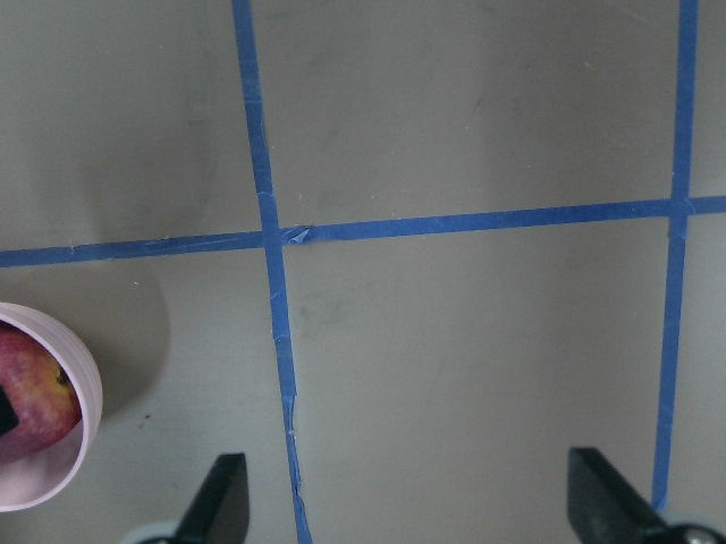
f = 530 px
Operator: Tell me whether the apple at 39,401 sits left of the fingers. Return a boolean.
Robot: True
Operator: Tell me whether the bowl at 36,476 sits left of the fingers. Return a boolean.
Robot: True
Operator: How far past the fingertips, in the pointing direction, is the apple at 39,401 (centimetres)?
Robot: 10.4 cm.
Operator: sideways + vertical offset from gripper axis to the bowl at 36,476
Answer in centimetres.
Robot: 20.2 cm to the left, 7.3 cm down.
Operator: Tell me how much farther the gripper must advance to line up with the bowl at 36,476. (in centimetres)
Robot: 13.2 cm.
